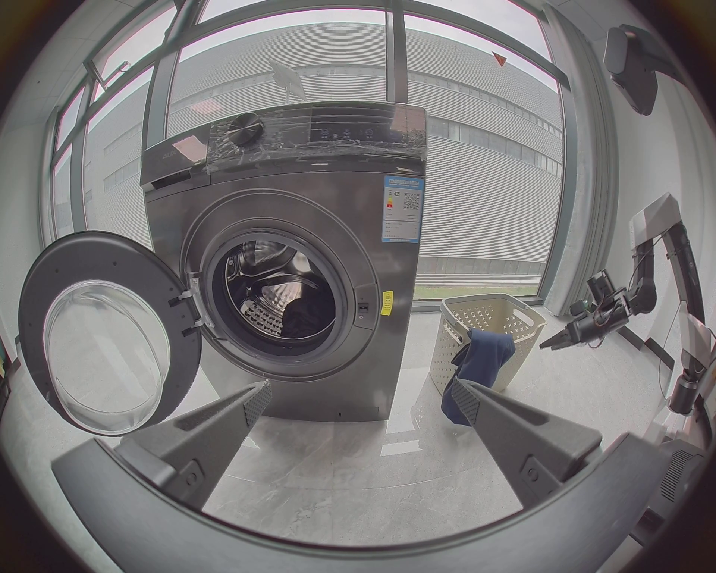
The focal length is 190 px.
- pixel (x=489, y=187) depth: 1004 mm
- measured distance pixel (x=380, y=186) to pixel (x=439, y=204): 938 mm
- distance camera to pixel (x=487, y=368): 435 mm
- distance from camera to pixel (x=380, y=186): 286 mm
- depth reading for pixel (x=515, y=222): 1099 mm
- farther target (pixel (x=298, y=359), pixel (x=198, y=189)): pixel (x=298, y=359)
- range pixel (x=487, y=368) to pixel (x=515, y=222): 1220 mm
